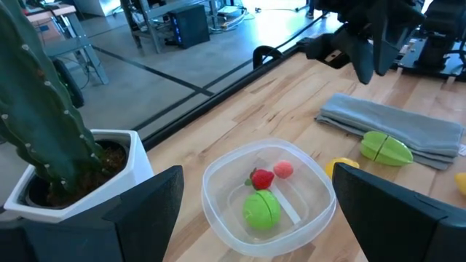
Input: Looking at the picture, what's the actual width of the pink toy?
Output: 3.0 centimeters or so.
Input: the depth at the pink toy?
Output: It's 39.1 centimeters away.
